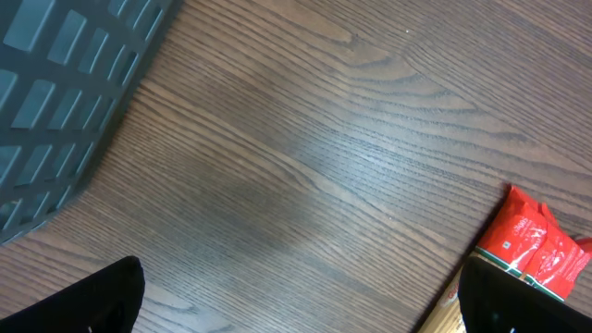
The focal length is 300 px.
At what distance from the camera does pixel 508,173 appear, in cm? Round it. 28 cm
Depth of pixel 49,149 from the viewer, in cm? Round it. 17 cm
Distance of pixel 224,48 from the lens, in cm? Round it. 26 cm
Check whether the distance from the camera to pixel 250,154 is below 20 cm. no
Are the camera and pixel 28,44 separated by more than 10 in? no
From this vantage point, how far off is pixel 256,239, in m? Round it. 0.27 m
